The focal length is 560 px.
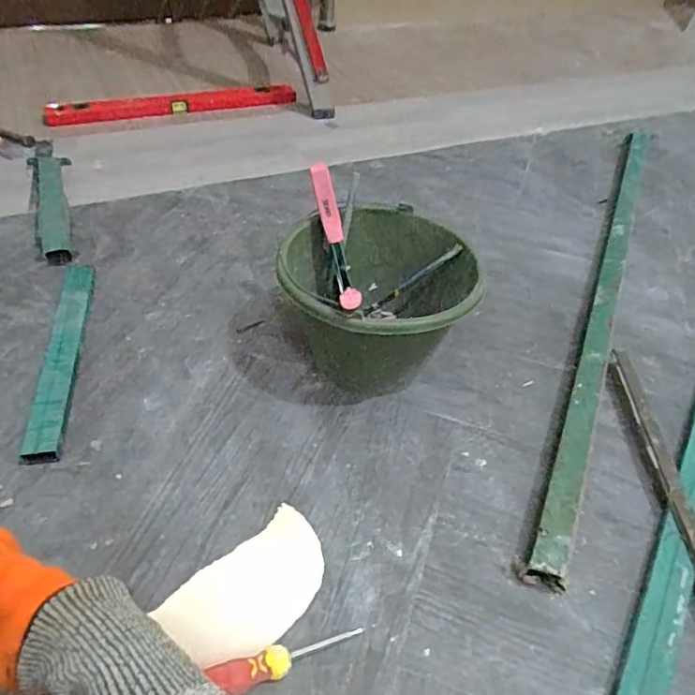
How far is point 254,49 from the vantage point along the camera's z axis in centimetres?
169.6

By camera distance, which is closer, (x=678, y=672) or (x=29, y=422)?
(x=678, y=672)

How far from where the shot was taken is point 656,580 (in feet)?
1.887

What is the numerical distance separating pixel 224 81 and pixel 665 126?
125.9 centimetres

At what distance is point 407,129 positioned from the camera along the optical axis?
135.4 centimetres

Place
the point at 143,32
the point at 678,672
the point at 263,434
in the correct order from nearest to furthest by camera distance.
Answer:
the point at 678,672 < the point at 263,434 < the point at 143,32

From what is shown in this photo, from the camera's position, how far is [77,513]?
604 mm

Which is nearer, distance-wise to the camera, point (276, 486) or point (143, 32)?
point (276, 486)

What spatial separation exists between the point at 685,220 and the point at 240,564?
43.15 inches

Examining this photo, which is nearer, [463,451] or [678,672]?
[678,672]

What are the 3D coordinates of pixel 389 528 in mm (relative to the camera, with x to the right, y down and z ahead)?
(45, 197, 610)

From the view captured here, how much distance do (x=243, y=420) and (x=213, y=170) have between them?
727mm

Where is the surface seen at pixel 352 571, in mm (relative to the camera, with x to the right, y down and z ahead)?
(5, 230, 576)

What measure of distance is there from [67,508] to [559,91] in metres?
1.579

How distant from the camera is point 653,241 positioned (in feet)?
3.433

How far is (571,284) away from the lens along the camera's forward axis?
0.953 metres

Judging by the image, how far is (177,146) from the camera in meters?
1.255

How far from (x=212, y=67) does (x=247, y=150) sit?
0.603 meters

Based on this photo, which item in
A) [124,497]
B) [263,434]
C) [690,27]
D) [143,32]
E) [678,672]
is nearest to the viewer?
[678,672]

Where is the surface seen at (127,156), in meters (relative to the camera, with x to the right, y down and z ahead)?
(-0.477, -0.414, 1.218)

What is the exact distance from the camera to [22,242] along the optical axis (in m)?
0.967

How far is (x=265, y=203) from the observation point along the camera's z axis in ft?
3.557

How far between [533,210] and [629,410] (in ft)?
1.678
